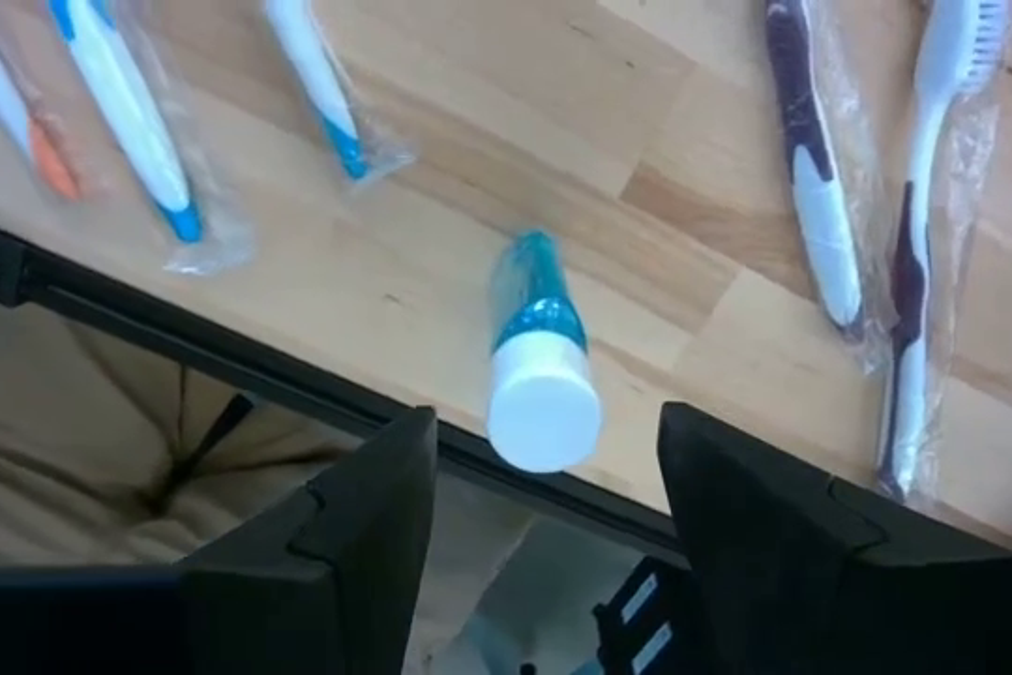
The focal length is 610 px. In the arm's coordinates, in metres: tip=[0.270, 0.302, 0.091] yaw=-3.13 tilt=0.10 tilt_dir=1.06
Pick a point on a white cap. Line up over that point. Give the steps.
White cap: at (546, 405)
Where the gripper would land: (560, 426)
Offset right in the image ~ -0.003 m
Offset up in the image ~ 0.005 m
Image right, in the arm's axes = (cos(yaw), sin(yaw)) = (cos(-3.13), sin(-3.13)) = (-1.000, -0.012)
Image up, in the arm's axes = (-sin(yaw), cos(yaw)) = (0.012, -1.000)
Move = offset right * image right + offset up * image up = -0.003 * (-1.000, -0.012) + 0.005 * (0.012, -1.000) = (0.003, -0.005) m
Target = tip + move = (0.270, 0.302) + (0.003, -0.005) = (0.273, 0.297) m
Distance to move = sqrt(0.003**2 + (-0.005)**2) = 0.006 m
Already lined up (within 0.02 m)? 0.006 < 0.02, so yes
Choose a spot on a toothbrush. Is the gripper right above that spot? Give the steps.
Toothbrush: at (104, 59)
Where the gripper would land: (560, 426)
Offset right in the image ~ -0.125 m
Offset up in the image ~ 0.060 m
Image right, in the arm's axes = (cos(yaw), sin(yaw)) = (cos(-3.13), sin(-3.13)) = (-1.000, -0.012)
Image up, in the arm's axes = (-sin(yaw), cos(yaw)) = (0.012, -1.000)
Move = offset right * image right + offset up * image up = -0.125 * (-1.000, -0.012) + 0.060 * (0.012, -1.000) = (0.126, -0.058) m
Target = tip + move = (0.270, 0.302) + (0.126, -0.058) = (0.396, 0.244) m
Distance to move = sqrt(0.126**2 + (-0.058)**2) = 0.139 m
Lined up (within 0.02 m)? 0.139 >= 0.02, so no
